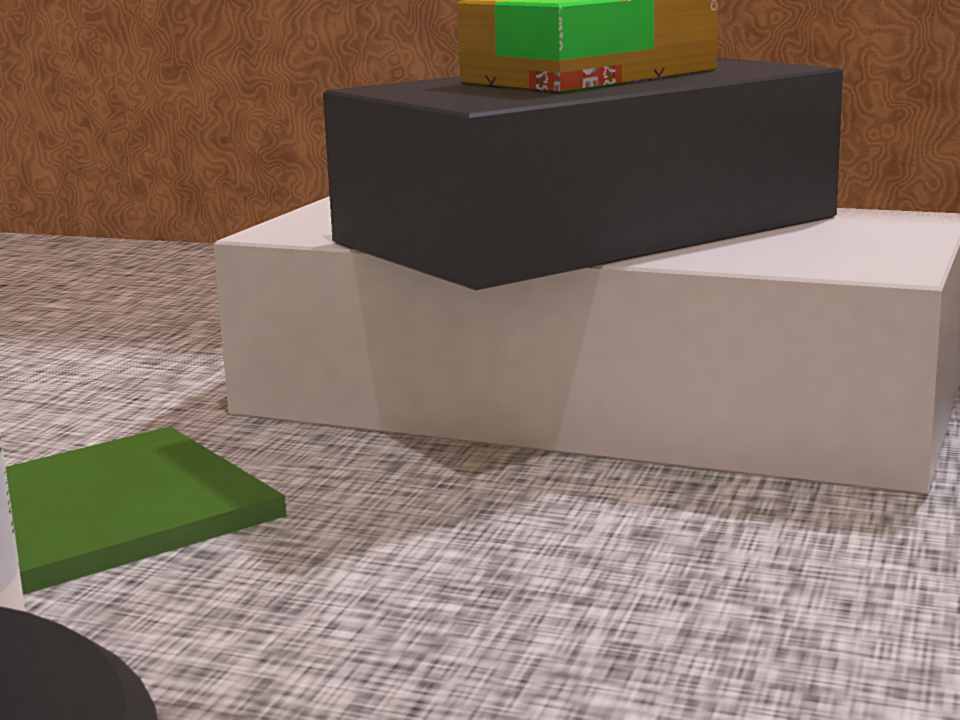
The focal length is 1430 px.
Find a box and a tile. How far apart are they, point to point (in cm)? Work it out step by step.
Box: at (578, 168), depth ≈ 34.8 cm
Tile: at (127, 504), depth ≈ 34.1 cm
Difference across the image ≈ 13.5 cm
Depth difference = 34.8 - 34.1 = 0.7 cm
Straight-line distance = sqrt(difference across the image^2 + depth difference^2) = sqrt(13.5^2 + 0.7^2) = 13.5 cm
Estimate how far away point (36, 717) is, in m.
0.194
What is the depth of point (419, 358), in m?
0.387
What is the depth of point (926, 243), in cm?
37.1
